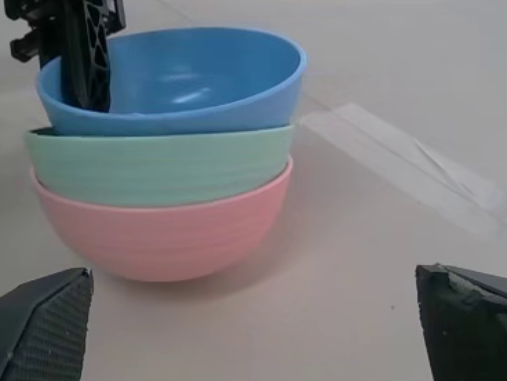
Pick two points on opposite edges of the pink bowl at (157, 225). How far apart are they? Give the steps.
Real span ≈ 10.3 cm
Edge pixels: (60, 235), (277, 215)
Span in pixels = √((277 − 60)² + (235 − 215)²) = 218 px
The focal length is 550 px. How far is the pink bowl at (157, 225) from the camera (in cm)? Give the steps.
Distance = focal length × real span / span in pixels = 550 × 10.3 / 218 = 26.0 cm
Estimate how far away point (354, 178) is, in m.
0.374
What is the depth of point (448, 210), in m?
0.349
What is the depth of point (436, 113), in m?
0.446
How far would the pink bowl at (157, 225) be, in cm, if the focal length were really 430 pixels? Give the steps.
Distance = focal length × real span / span in pixels = 430 × 10.3 / 218 = 20.3 cm
